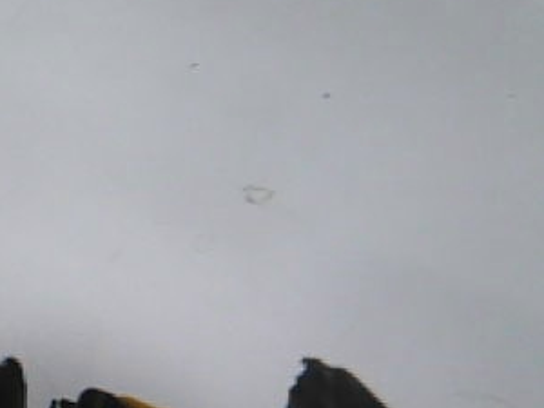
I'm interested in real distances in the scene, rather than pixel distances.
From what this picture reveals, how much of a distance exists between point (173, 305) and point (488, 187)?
115 mm

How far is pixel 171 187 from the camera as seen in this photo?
28.1cm

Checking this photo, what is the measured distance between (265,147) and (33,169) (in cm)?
7.6

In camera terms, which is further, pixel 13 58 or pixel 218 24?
pixel 218 24

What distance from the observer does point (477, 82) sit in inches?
12.50

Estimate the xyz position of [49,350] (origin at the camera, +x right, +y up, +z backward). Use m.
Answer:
(-0.065, -0.043, -0.255)

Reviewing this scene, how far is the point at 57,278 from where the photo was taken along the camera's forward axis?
263mm

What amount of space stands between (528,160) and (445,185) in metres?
0.031

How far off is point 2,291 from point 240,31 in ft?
0.383

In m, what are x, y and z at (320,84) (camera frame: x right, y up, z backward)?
(0.016, 0.040, -0.304)

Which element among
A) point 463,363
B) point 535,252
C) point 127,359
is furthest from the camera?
point 535,252

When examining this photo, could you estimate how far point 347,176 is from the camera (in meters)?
0.297

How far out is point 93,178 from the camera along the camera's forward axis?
27.6 centimetres

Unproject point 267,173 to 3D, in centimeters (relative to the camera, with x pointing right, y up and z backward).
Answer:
(-0.2, 1.0, -29.0)

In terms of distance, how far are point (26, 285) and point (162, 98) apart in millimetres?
75

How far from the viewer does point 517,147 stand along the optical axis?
0.315m

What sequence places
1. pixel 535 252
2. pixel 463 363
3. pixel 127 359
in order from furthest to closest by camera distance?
pixel 535 252
pixel 463 363
pixel 127 359

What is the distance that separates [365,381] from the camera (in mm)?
276

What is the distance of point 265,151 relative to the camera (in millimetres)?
293

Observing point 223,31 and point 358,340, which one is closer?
point 358,340

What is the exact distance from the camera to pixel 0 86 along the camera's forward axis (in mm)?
275

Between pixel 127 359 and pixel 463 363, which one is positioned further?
pixel 463 363

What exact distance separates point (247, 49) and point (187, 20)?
22mm
